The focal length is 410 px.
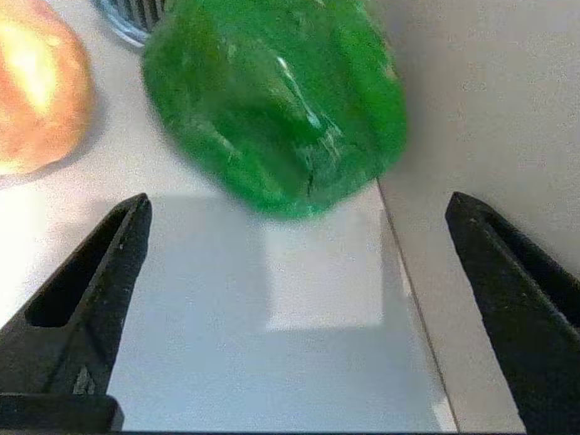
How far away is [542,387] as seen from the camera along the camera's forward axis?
0.086m

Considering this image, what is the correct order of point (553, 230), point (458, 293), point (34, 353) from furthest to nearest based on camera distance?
1. point (458, 293)
2. point (553, 230)
3. point (34, 353)

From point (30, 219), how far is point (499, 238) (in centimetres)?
15.2

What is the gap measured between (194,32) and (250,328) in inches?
4.01

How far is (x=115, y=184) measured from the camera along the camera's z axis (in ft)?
0.517

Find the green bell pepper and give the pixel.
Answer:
(275, 98)

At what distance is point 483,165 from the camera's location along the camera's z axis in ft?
0.421

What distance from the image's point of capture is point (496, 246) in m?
0.104

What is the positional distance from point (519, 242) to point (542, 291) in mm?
18

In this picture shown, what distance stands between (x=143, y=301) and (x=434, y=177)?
0.379 ft

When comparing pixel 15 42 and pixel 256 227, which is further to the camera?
pixel 256 227

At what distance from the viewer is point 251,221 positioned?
168 millimetres

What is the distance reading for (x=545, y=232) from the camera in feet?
0.348

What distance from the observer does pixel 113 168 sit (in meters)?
0.161

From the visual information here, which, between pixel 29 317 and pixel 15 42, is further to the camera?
pixel 15 42

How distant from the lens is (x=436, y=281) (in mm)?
158

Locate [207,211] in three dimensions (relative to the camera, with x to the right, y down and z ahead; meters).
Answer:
(-0.034, -0.002, 0.165)

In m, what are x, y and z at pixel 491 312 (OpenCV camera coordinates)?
(0.049, 0.023, 0.103)
